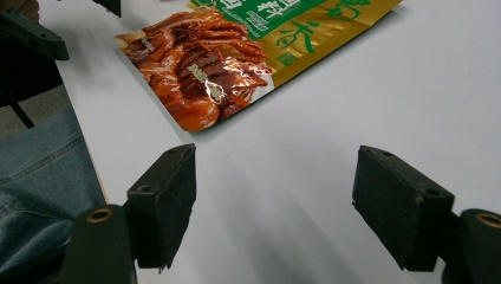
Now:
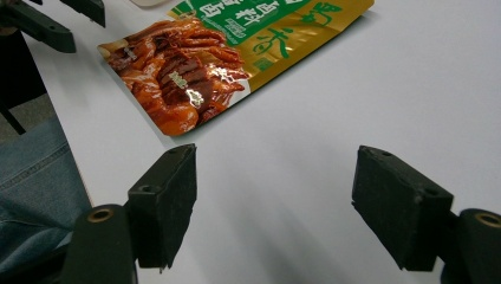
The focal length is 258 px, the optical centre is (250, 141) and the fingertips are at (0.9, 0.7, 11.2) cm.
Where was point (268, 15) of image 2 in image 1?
[291, 8]
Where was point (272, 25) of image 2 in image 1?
[296, 18]
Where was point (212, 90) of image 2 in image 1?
[233, 85]
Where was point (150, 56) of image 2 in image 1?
[169, 47]
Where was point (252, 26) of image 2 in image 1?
[274, 19]
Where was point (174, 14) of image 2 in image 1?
[193, 6]
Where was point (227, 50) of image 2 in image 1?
[249, 43]
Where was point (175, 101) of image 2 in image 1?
[194, 95]
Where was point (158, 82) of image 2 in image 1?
[177, 75]
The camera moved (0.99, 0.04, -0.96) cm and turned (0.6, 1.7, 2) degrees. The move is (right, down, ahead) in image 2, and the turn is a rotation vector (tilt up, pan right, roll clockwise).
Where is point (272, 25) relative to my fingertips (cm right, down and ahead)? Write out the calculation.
In image 1: (296, 18)
Lens distortion: small
Without the rotation = (296, 18) rotated by (-0.6, -1.7, -2) degrees = (284, 20)
Parallax in x = 284 − 272 = 12 px
Pixels from centre = 284 − 250 = 34 px
Depth = (focal length × move right − pixels from centre × move ahead) / parallax = (258 × 0.99 − 34 × (-0.96)) / 12 = (255.42 − (-32.64)) / 12 = 288.06 / 12 = 24.0 cm
Right of the camera = (x − centre x) × depth / focal length = (272 − 250) × 24.0 / 258 = 2.0 cm
Down from the camera = (y − centre y) × depth / focal length = (25 − 141) × 24.0 / 258 = -10.8 cm
Offset = (right, down, depth) − fingertips = (2.0, -10.8, 24.0) − (0.9, 0.7, 11.2) = (1.1, -11.5, 12.8) cm
Between the fingers? no
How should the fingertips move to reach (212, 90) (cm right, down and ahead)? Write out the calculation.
In image 1: (233, 85)
Lens distortion: small
Without the rotation = (233, 85) rotated by (-0.6, -1.7, -2) degrees = (223, 88)
Parallax in x = 223 − 212 = 11 px
Pixels from centre = 223 − 250 = -27 px
Depth = (focal length × move right − pixels from centre × move ahead) / parallax = (258 × 0.99 − (-27) × (-0.96)) / 11 = (255.42 − 25.92) / 11 = 229.5 / 11 = 20.9 cm
Right of the camera = (x − centre x) × depth / focal length = (212 − 250) × 20.9 / 258 = -3.1 cm
Down from the camera = (y − centre y) × depth / focal length = (90 − 141) × 20.9 / 258 = -4.1 cm
Offset = (right, down, depth) − fingertips = (-3.1, -4.1, 20.9) − (0.9, 0.7, 11.2) = (-4.0, -4.8, 9.7) cm
Between the fingers? no
